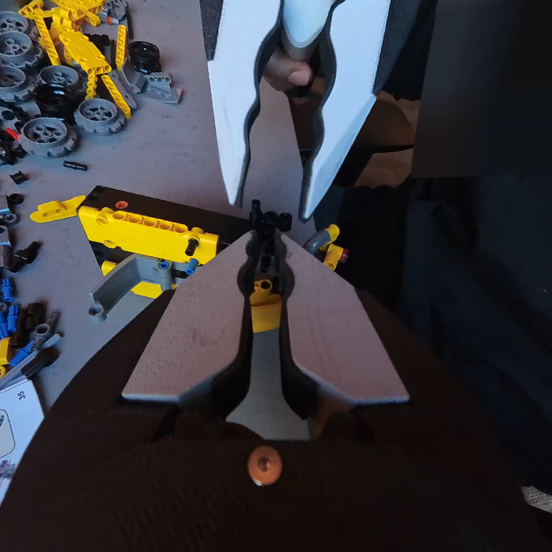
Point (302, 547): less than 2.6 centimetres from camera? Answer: nope
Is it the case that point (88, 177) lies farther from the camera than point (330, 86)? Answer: yep
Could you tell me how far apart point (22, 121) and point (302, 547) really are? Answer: 32.5 centimetres
